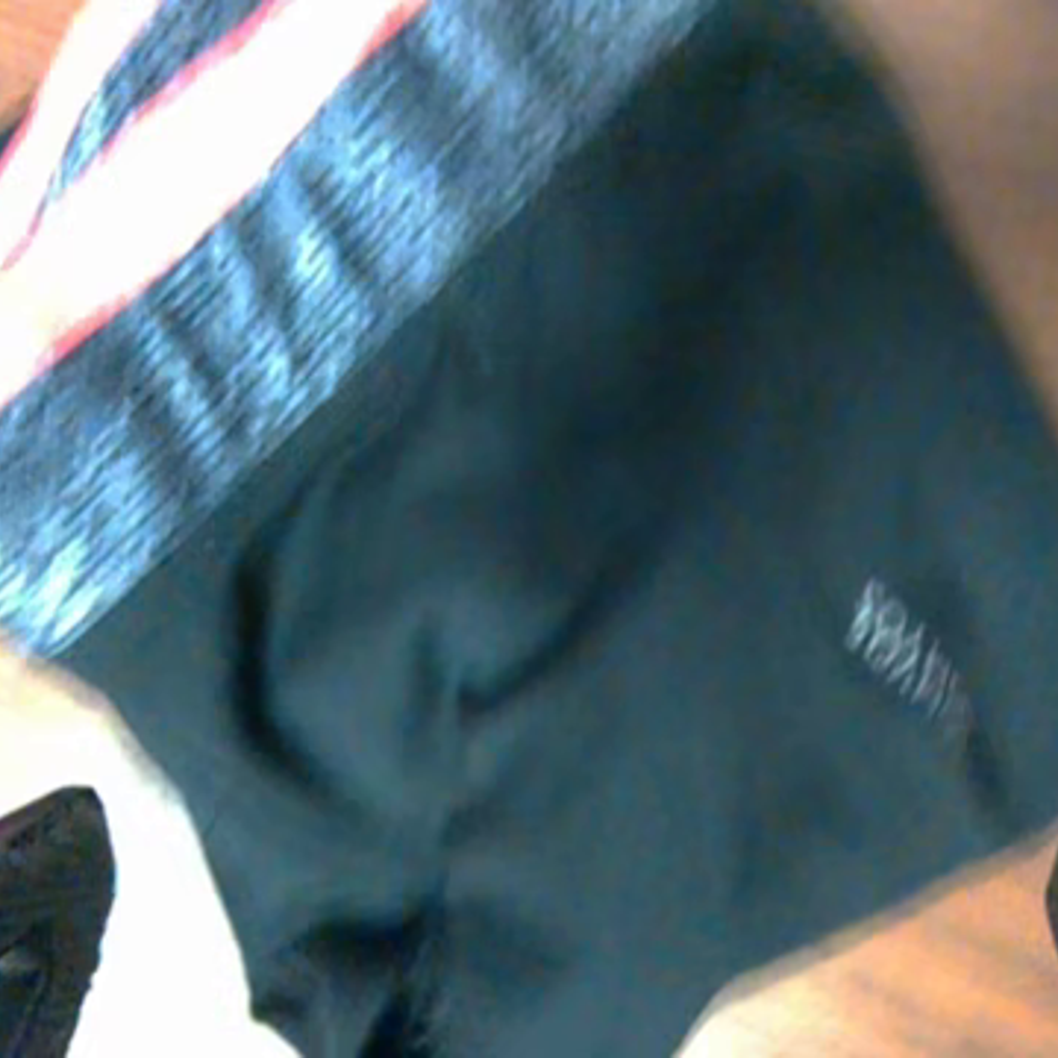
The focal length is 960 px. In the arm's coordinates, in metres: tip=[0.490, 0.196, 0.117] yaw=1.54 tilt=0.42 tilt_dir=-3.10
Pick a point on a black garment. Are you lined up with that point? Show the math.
Black garment: at (542, 703)
Going straight down, the gripper lands at: (602, 674)
Offset right in the picture: about -0.014 m
Offset up in the picture: about -0.006 m
Picture right, in the arm's axes = (cos(yaw), sin(yaw)) = (cos(1.54), sin(1.54)) = (0.031, 1.000)
Picture up, in the arm's axes = (-sin(yaw), cos(yaw)) = (-1.000, 0.031)
Move = offset right * picture right + offset up * picture up = -0.014 * (0.031, 1.000) + (-0.006) * (-1.000, 0.031) = (0.006, -0.014) m
Goal = tip + move = (0.490, 0.196) + (0.006, -0.014) = (0.496, 0.182) m
Distance to move = sqrt(0.006^2 + (-0.014)^2) = 0.015 m
Lined up (within 0.02 m)? 0.015 < 0.02, so yes
